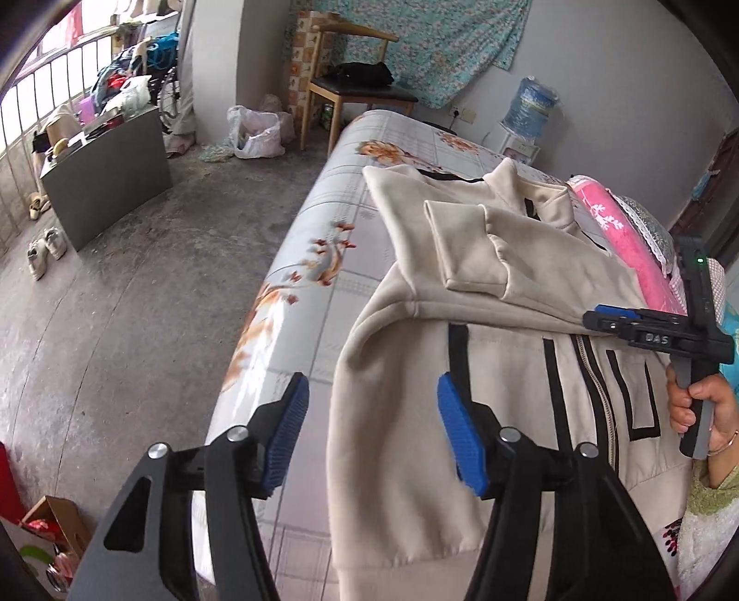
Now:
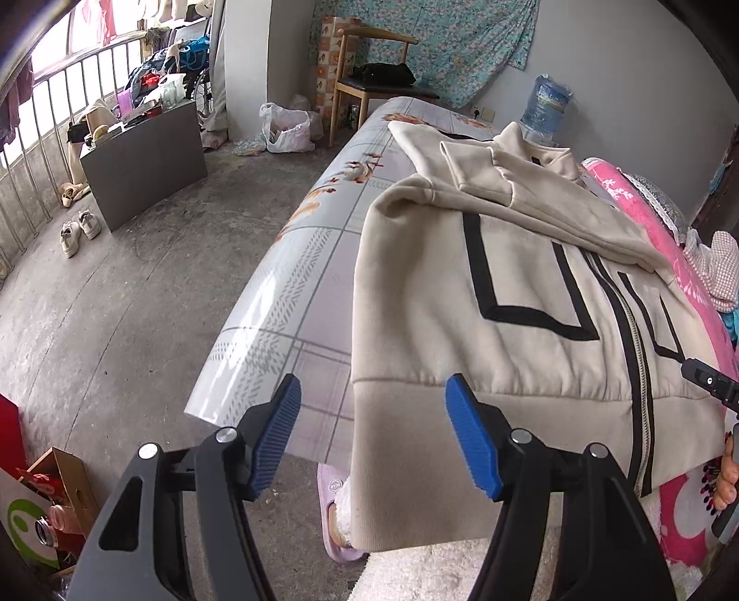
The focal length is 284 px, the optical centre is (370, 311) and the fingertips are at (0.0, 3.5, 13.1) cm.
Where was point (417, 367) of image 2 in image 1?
[391, 554]
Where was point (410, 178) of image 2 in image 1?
[389, 285]
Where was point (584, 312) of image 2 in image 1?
[564, 429]
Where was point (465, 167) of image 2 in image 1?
[454, 247]
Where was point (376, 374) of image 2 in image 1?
[355, 564]
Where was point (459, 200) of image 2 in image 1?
[446, 309]
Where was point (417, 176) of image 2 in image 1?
[397, 278]
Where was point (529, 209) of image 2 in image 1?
[524, 300]
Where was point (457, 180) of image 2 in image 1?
[444, 271]
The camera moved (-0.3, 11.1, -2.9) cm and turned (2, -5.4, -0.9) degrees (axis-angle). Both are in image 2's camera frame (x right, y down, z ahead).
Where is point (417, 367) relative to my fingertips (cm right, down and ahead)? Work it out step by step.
Match in image 1: (391, 554)
Lens distortion: too large to triangulate
Depth ≈ 14.2 cm
Right of the camera = (x − centre x) × depth / focal length = (417 − 370) × 14.2 / 284 = 2.4 cm
Down from the camera = (y − centre y) × depth / focal length = (367 − 311) × 14.2 / 284 = 2.8 cm
From the fingertips = (right, down, depth) − fingertips = (2.4, 2.8, 14.2) − (0.0, 3.5, 13.1) = (2.4, -0.7, 1.1) cm
If I closed now, would that point be between the fingertips? maybe
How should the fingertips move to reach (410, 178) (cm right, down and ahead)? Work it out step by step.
Match in image 1: (389, 285)
Lens distortion: too large to triangulate
Depth ≈ 23.5 cm
Right of the camera ≈ 3.7 cm
Down from the camera ≈ -12.1 cm
From the fingertips = (right, down, depth) − fingertips = (3.7, -12.1, 23.5) − (0.0, 3.5, 13.1) = (3.7, -15.6, 10.4) cm
If I closed now, would that point be between the fingertips? no
